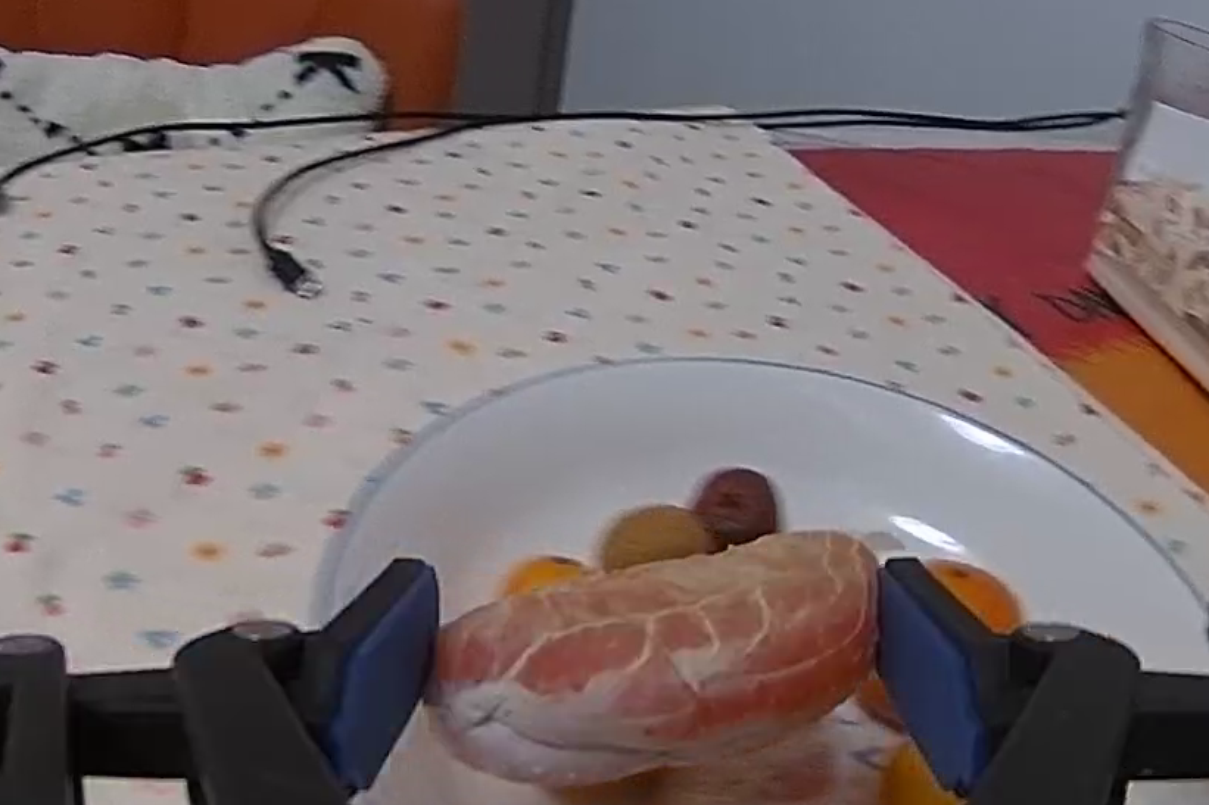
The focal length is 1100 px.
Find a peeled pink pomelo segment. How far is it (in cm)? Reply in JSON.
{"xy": [676, 662], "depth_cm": 12.3}
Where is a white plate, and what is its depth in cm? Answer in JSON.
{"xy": [529, 470], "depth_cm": 27.1}
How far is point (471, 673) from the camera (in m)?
0.125
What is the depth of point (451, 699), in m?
0.125
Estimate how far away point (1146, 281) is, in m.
0.471
